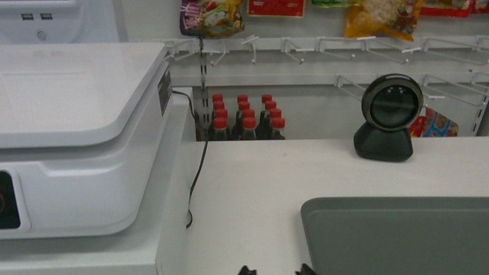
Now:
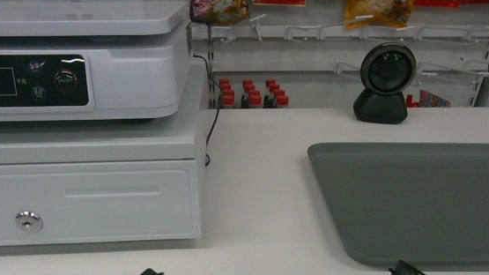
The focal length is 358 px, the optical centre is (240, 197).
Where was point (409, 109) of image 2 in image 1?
[414, 143]
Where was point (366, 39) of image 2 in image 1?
[368, 51]
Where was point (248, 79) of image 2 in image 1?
[243, 95]
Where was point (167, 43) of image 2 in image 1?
[118, 146]
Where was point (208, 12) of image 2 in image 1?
[199, 25]
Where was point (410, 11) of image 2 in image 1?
[416, 21]
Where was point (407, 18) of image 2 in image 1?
[413, 29]
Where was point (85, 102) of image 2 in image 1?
[17, 225]
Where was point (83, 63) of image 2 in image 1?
[10, 181]
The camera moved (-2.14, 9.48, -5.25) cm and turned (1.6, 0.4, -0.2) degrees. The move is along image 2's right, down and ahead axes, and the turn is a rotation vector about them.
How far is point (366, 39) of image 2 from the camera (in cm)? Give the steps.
Match in image 1: (368, 51)
Lens distortion: small
Without the rotation = (368, 51) rotated by (-1.6, -0.4, 0.2) degrees = (364, 63)
Parallax in y = 63 - 39 = 24 px
Pixels from centre = 63 - 197 = -134 px
Depth = (focal length * move down - pixels from centre * move ahead) / parallax = (358 * 9.48 - (-134) * (-5.25)) / 24 = (3393.84 - 703.5) / 24 = 2690.34 / 24 = 112.1 cm
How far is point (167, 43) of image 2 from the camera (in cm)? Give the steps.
Match in image 1: (118, 146)
Lens distortion: small
Without the rotation = (118, 146) rotated by (-1.6, -0.4, 0.2) degrees = (116, 156)
Parallax in y = 156 - 43 = 113 px
Pixels from centre = 156 - 197 = -41 px
Depth = (focal length * move down - pixels from centre * move ahead) / parallax = (358 * 9.48 - (-41) * (-5.25)) / 113 = (3393.84 - 215.25) / 113 = 3178.59 / 113 = 28.1 cm
